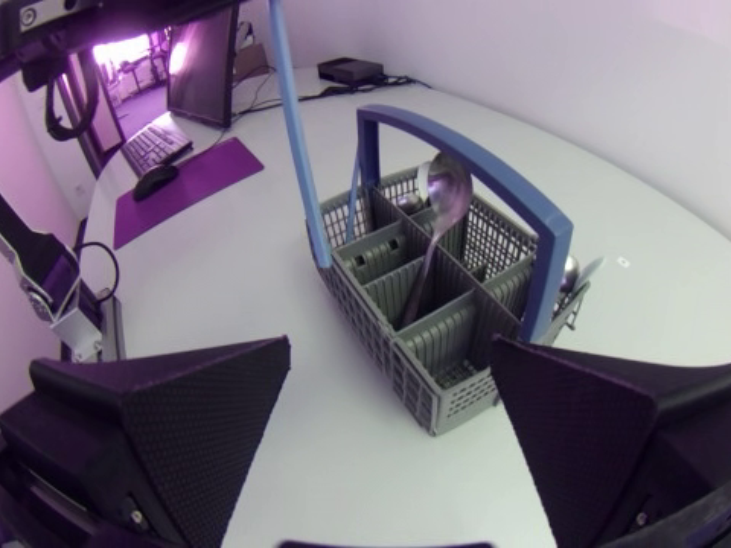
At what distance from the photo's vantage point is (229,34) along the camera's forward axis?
26.43 inches

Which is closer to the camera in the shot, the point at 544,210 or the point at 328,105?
the point at 544,210

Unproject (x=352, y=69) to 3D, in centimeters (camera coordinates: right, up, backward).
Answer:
(-5.1, 62.6, -93.1)

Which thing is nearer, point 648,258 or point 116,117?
point 648,258

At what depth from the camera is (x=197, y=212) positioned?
22.70 inches

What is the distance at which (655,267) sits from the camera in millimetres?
358

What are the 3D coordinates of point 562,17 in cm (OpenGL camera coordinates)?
(37.5, 50.0, -45.3)

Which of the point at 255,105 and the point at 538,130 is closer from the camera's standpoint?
the point at 538,130

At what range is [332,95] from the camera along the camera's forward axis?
916mm

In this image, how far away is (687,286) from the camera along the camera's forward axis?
12.76 inches

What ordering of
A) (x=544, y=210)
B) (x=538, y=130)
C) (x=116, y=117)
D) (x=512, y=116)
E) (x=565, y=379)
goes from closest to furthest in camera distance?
(x=565, y=379) < (x=544, y=210) < (x=538, y=130) < (x=512, y=116) < (x=116, y=117)

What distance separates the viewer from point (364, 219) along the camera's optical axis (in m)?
0.37

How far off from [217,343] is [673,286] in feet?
1.95

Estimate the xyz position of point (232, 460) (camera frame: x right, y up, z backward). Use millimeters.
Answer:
(-33, -45, -70)

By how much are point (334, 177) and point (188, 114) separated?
77.6cm

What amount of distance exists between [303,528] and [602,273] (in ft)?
1.45

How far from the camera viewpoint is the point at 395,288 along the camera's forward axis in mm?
287

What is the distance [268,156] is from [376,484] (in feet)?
2.10

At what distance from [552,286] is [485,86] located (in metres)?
0.76

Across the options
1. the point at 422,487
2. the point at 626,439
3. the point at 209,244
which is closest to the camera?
the point at 626,439

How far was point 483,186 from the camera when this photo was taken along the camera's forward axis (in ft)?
1.71

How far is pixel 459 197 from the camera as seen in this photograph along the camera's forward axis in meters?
0.25

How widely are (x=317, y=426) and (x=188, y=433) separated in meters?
0.27
